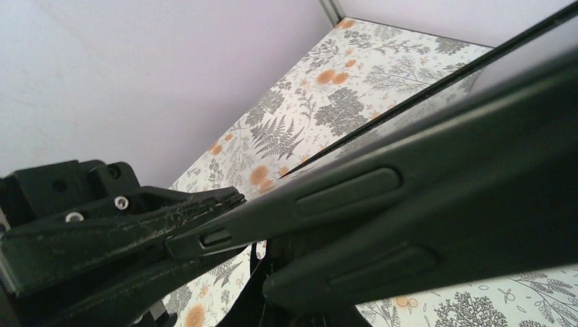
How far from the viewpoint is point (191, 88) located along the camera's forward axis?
659 mm

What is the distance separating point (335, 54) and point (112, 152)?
0.539 meters

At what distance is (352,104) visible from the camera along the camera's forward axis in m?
0.500

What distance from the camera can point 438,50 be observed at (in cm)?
45.7

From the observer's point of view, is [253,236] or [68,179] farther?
[68,179]

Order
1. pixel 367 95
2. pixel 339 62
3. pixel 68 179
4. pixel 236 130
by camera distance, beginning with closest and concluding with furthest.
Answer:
pixel 68 179 < pixel 367 95 < pixel 339 62 < pixel 236 130

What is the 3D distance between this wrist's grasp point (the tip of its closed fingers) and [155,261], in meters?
0.052

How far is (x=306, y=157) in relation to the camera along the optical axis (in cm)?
49.4

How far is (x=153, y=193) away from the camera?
0.139 metres

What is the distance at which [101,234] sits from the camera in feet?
0.315

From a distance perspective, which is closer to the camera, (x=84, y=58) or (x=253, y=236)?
(x=253, y=236)

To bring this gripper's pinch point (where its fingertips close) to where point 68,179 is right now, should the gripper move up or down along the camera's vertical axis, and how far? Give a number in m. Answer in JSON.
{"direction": "up", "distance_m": 0.028}

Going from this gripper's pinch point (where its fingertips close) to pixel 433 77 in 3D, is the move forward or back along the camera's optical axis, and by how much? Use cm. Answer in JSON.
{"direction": "forward", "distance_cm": 33.8}

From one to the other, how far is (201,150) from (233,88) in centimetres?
18.1

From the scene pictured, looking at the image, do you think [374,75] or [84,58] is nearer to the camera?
[374,75]

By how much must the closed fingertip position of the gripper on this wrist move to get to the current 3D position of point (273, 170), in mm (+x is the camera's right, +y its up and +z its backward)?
(-31, 26, -426)

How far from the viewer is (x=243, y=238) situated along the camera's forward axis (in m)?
0.078

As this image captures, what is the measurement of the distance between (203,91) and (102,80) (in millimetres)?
199

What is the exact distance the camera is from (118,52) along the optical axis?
564 mm

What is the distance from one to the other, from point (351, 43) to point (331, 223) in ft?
2.000

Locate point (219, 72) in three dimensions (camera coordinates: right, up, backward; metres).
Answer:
(-0.161, 0.214, -0.669)

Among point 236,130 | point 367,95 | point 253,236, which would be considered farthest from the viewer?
point 236,130

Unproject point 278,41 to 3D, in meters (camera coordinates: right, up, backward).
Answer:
(-0.028, 0.295, -0.690)

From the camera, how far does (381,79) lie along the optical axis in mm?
495

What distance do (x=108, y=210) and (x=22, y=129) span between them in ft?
2.061

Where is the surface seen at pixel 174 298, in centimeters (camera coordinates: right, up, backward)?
(-19.5, -22.1, -48.8)

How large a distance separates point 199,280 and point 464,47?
550mm
